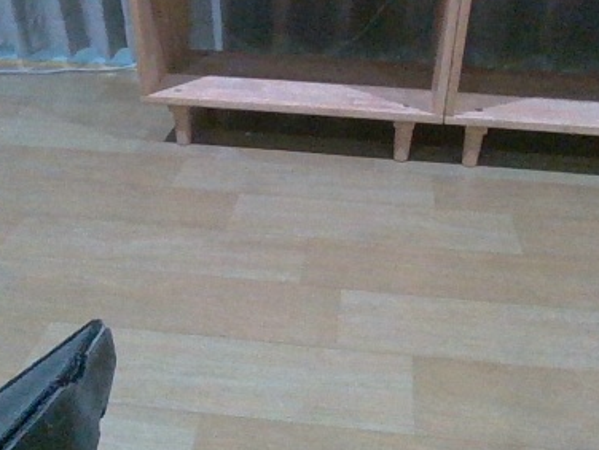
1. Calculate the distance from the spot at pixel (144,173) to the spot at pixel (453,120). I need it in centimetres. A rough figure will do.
My estimate is 59 cm.
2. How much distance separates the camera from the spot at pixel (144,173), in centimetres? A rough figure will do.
About 121 cm.
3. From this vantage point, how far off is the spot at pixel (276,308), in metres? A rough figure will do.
About 0.89 m.
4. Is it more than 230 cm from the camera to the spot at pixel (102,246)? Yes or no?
No
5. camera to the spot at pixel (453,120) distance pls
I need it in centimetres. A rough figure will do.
120 cm, roughly.
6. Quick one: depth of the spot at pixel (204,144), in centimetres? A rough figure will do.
The spot at pixel (204,144) sits about 133 cm away.
